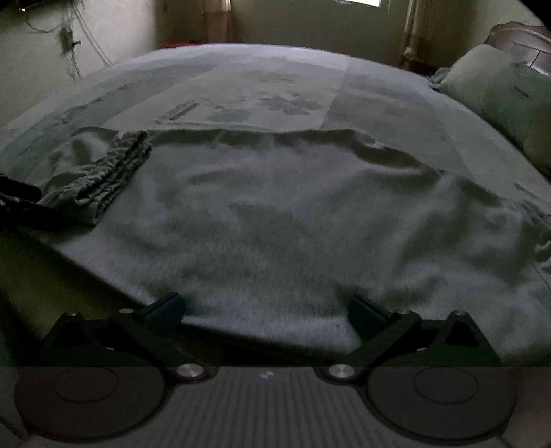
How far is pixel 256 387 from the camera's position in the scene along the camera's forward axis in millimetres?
50

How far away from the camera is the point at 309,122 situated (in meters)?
0.341

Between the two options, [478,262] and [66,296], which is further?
[478,262]

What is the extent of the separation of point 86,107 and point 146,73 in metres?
0.280

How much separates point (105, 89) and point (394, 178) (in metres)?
0.751

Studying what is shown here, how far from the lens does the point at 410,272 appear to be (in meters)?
0.163

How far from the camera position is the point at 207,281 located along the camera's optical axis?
0.155 m

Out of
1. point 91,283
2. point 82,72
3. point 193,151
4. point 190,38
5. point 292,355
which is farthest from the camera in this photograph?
point 190,38

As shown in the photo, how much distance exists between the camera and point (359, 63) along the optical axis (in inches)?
34.09

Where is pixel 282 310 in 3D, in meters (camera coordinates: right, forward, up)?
(0.008, 0.143, -0.042)

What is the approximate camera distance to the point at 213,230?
184 millimetres

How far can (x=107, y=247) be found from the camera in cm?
16.8

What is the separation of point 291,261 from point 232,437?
0.135 meters

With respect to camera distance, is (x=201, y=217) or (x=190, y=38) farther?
(x=190, y=38)

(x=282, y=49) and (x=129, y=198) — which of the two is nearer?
(x=129, y=198)

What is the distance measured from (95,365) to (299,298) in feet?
0.389

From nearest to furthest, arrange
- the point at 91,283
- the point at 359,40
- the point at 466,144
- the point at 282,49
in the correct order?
the point at 91,283 → the point at 466,144 → the point at 282,49 → the point at 359,40

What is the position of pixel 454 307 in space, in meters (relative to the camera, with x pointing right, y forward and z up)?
(0.130, 0.141, -0.050)

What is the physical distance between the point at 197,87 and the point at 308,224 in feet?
1.439

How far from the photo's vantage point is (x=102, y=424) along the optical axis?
0.032 m

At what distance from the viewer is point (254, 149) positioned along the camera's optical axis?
0.876ft

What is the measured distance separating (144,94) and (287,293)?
0.521m

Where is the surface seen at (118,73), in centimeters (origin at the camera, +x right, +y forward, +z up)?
(-56.0, 68.4, 60.8)
